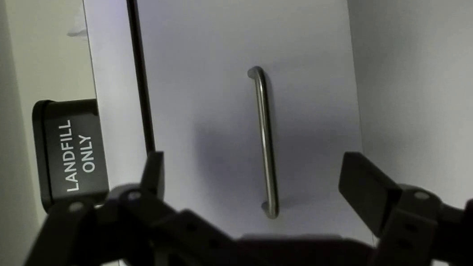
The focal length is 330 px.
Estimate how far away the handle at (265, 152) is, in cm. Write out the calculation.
Actual size ≈ 11.2 cm
Opposite edges: (256, 66), (272, 218)
Size in pixels = sqrt((272 - 256)^2 + (218 - 66)^2) = 153 px
Distance = focal length * actual size / size in pixels = 330 * 11.2 / 153 = 24.2 cm
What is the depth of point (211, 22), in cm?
24.8
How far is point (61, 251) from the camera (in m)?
0.088
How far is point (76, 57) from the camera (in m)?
0.905
